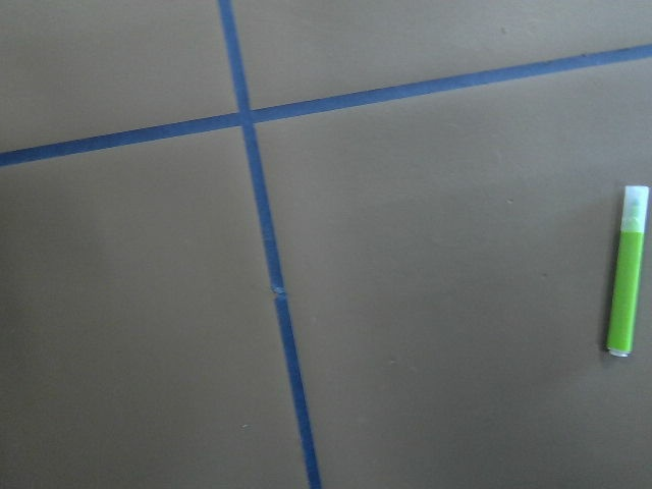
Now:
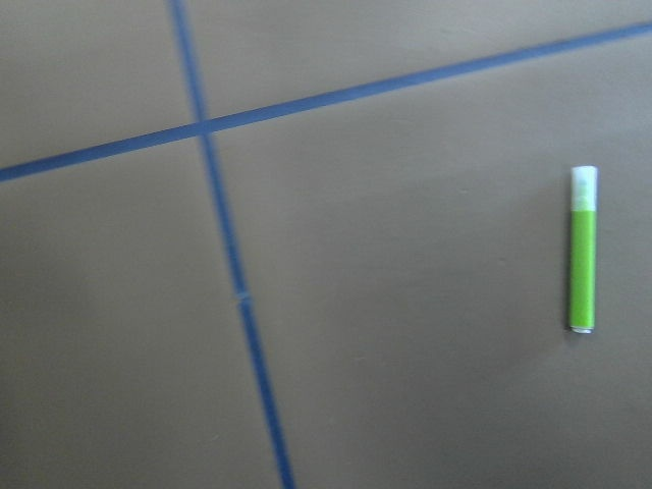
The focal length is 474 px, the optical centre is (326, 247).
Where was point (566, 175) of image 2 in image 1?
[618, 193]
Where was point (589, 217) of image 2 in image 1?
[638, 239]
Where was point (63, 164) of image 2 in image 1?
[101, 146]
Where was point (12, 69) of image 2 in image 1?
[53, 44]
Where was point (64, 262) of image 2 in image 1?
[97, 247]
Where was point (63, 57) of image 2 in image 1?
[106, 34]
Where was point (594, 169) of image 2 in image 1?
[647, 190]
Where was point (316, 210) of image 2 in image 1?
[356, 211]
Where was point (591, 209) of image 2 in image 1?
[641, 231]
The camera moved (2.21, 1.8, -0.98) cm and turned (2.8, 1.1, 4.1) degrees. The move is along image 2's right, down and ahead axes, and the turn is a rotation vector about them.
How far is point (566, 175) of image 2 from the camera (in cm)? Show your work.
Same point in image 1: (618, 193)
Lens distortion: small
Without the rotation = (618, 193) rotated by (-2.8, -1.1, -4.1) degrees = (600, 197)
Disparity in x = 600 − 566 = 34 px
Pixels from centre = 600 − 326 = 274 px
Depth = (focal length × move right − pixels from centre × move ahead) / disparity = (474 × 2.21 − 274 × (-0.98)) / 34 = (1047.54 − (-268.52)) / 34 = 1316.06 / 34 = 38.7 cm
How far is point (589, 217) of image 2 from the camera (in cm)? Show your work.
Same point in image 1: (638, 239)
Lens distortion: small
Without the rotation = (638, 239) rotated by (-2.8, -1.1, -4.1) degrees = (624, 240)
Disparity in x = 624 − 589 = 35 px
Pixels from centre = 624 − 326 = 298 px
Depth = (focal length × move right − pixels from centre × move ahead) / disparity = (474 × 2.21 − 298 × (-0.98)) / 35 = (1047.54 − (-292.04)) / 35 = 1339.58 / 35 = 38.3 cm
